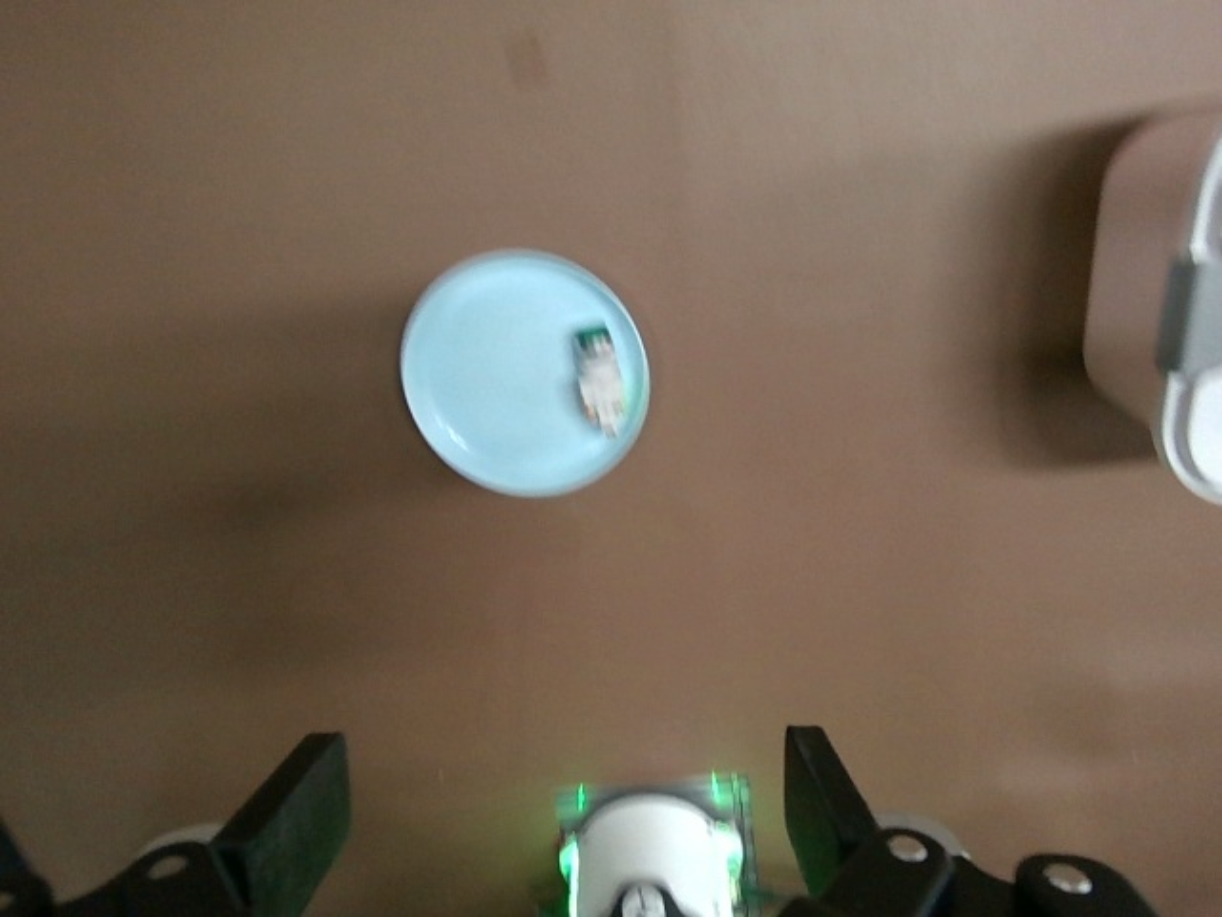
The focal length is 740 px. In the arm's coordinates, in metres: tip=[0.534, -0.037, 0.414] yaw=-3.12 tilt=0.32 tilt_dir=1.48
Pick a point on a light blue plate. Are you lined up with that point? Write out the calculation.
Light blue plate: at (485, 362)
Going straight down, the gripper lands at: (623, 329)
Gap right in the image ≈ -0.106 m
Gap up in the image ≈ -0.025 m
Image right, in the arm's axes = (cos(yaw), sin(yaw)) = (cos(-3.12), sin(-3.12)) = (-1.000, -0.022)
Image up, in the arm's axes = (-sin(yaw), cos(yaw)) = (0.022, -1.000)
Move = gap right * image right + gap up * image up = -0.106 * (-1.000, -0.022) + (-0.025) * (0.022, -1.000) = (0.105, 0.027) m
Goal = tip + move = (0.534, -0.037) + (0.105, 0.027) = (0.639, -0.010) m
Distance to move = sqrt(0.105^2 + 0.027^2) = 0.108 m
Lined up (within 0.02 m)? 0.108 >= 0.02, so no
